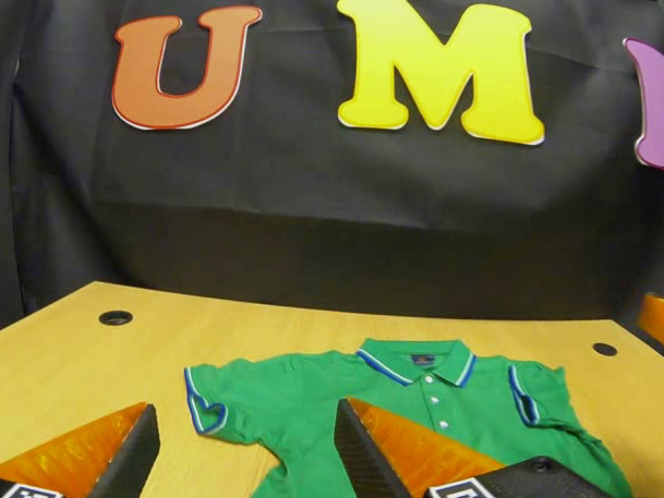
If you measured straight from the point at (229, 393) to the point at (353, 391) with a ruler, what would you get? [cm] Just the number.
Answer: 13.9
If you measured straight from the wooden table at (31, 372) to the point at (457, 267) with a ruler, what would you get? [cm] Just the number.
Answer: 64.5
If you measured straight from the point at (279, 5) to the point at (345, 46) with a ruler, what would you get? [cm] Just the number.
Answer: 15.4
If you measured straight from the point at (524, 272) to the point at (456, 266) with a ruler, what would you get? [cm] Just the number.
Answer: 14.0
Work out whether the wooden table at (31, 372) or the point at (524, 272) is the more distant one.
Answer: point at (524, 272)
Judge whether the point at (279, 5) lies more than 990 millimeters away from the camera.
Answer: no
